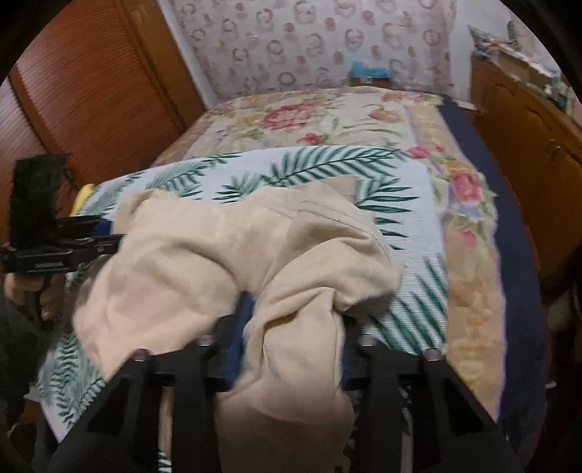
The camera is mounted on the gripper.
Query: depth from camera for the surface at [322, 363]
Result: I'd say 7.8 centimeters.
Query: In this picture, how far from the camera is the bed at [327, 116]?
Result: The camera is 84.6 centimeters from the bed at [327, 116].
Query: Please tell me the depth of the surface at [382, 265] as seen from the camera.
Result: Somewhere near 10.8 centimeters.
